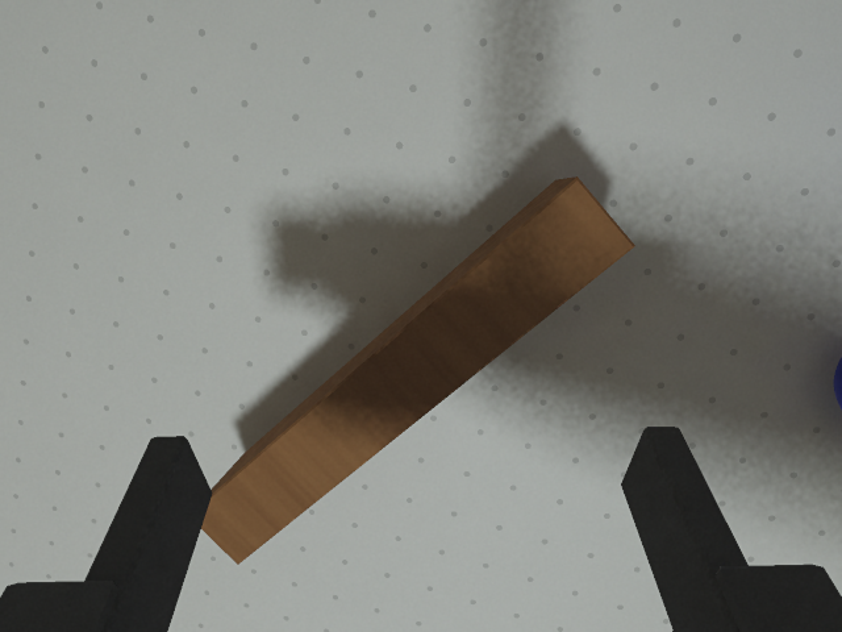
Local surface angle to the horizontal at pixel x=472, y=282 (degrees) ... 1 degree
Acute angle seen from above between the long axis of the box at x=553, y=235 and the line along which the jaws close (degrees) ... 42 degrees
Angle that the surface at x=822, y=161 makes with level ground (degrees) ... 0 degrees
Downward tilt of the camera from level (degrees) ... 75 degrees
